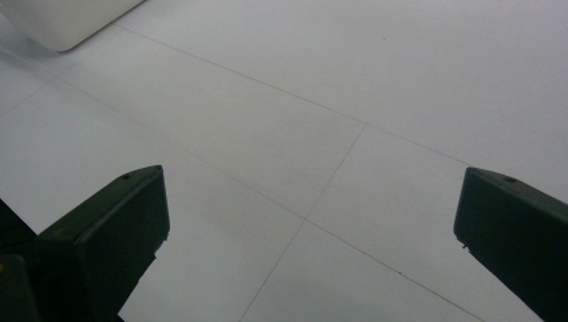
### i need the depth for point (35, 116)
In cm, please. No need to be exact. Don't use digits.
Twenty-eight centimetres

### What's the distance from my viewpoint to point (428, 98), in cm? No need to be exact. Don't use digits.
Twenty-four centimetres

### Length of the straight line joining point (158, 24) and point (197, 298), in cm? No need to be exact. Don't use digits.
Thirty-one centimetres

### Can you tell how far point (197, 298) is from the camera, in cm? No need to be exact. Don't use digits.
Seventeen centimetres

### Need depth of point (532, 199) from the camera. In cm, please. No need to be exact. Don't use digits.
Seven centimetres

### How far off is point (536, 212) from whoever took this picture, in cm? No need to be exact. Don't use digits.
Seven centimetres

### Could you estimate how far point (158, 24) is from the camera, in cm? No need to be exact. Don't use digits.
Thirty-four centimetres

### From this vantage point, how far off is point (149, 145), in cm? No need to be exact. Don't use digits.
Twenty-four centimetres

